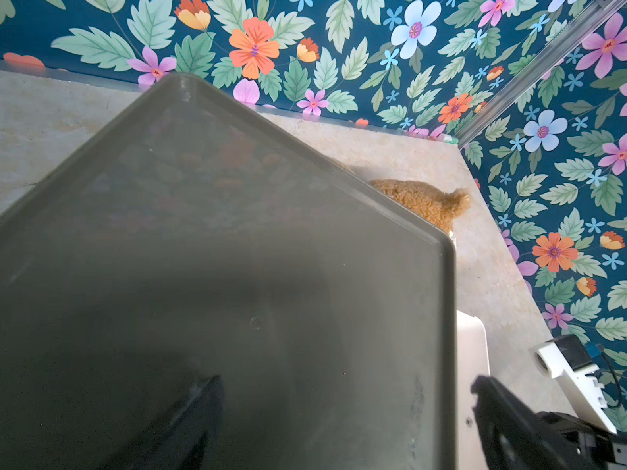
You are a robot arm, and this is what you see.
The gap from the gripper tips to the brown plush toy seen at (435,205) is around 276 mm.
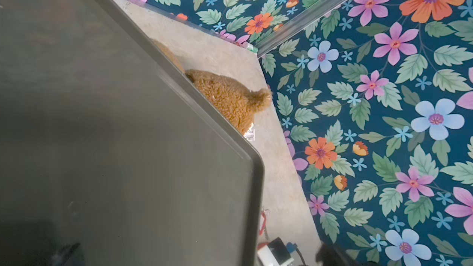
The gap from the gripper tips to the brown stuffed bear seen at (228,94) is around 295 mm.
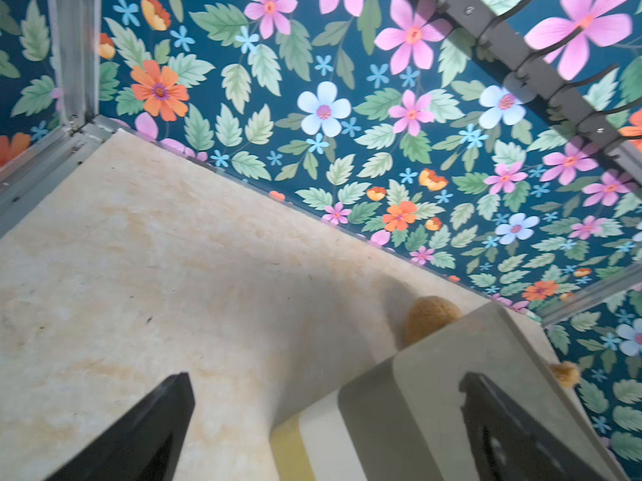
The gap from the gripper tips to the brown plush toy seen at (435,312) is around 407 mm.
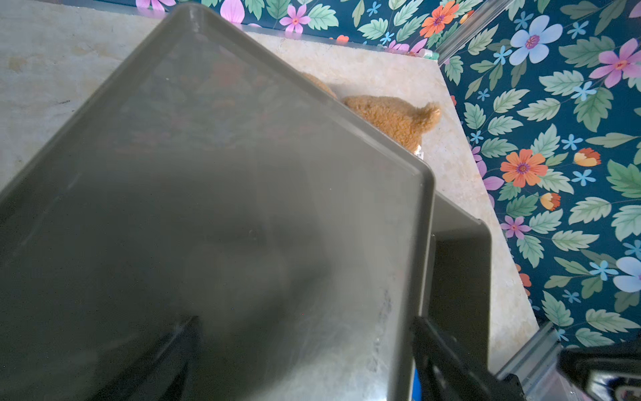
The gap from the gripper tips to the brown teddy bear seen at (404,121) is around 281 mm.
